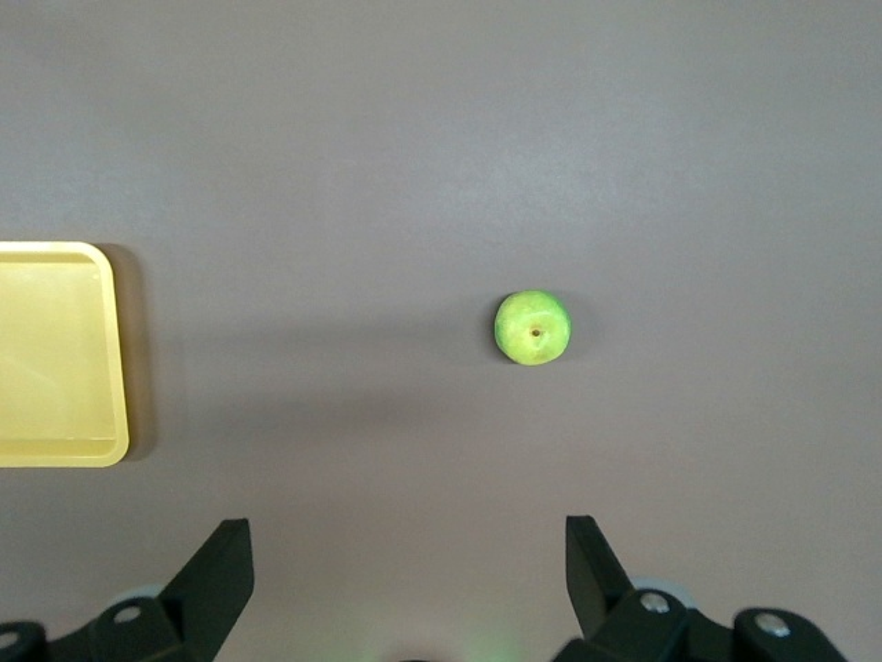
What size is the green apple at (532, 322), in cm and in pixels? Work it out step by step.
Real span: about 8.0 cm
Edge pixels: (532, 290), (532, 364)
Span in pixels = 364 - 290 = 74 px
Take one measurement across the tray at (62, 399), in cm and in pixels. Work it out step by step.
Real span: about 26.9 cm
Edge pixels: (64, 242), (64, 465)
Span in pixels = 465 - 242 = 223 px
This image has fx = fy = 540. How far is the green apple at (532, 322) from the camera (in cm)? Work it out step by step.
Distance = focal length * real span / span in pixels = 540 * 8.0 / 74 = 58.4 cm
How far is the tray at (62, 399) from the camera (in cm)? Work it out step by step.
Distance = focal length * real span / span in pixels = 540 * 26.9 / 223 = 65.1 cm
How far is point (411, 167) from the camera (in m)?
0.60
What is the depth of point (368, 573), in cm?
68.6
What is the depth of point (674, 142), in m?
0.58
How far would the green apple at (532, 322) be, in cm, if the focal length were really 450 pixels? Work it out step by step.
Distance = focal length * real span / span in pixels = 450 * 8.0 / 74 = 48.6 cm
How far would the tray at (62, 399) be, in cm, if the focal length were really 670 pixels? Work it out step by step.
Distance = focal length * real span / span in pixels = 670 * 26.9 / 223 = 80.8 cm
